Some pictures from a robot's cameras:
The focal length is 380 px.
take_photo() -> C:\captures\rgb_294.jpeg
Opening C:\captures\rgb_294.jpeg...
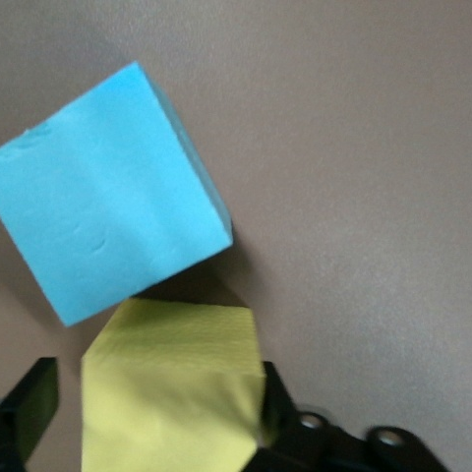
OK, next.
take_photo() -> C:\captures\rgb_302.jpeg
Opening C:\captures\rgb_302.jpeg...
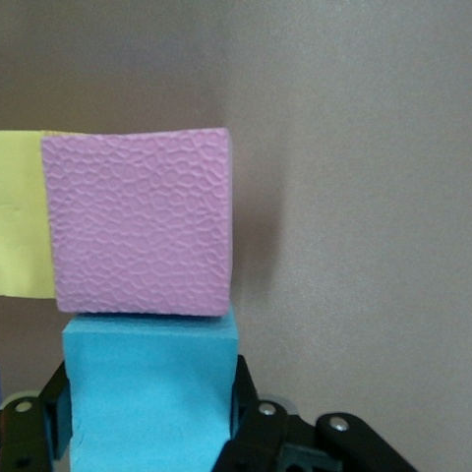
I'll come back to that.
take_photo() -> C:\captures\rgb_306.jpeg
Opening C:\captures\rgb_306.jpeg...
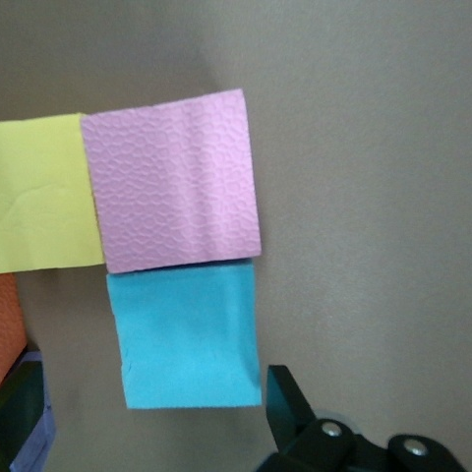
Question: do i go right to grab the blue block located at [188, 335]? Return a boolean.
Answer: True

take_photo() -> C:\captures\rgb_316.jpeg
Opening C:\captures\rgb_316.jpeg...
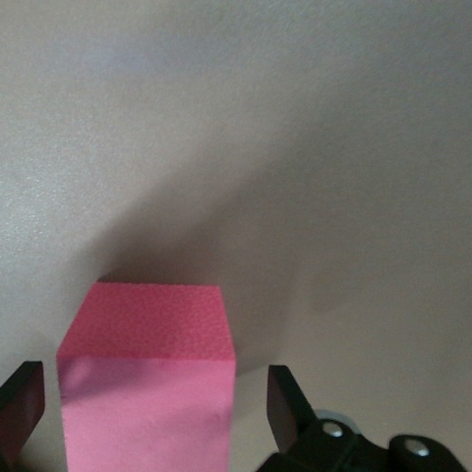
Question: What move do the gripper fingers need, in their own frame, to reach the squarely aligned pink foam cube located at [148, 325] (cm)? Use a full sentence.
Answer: The fingertips need to go 0.2 cm to the left, 3.1 cm up and 1.5 cm back.

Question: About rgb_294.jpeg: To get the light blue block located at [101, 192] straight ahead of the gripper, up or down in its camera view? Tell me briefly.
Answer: Looks like up.

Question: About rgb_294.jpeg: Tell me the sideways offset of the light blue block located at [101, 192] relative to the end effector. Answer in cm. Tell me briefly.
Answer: Looks like 1.3 cm to the left.

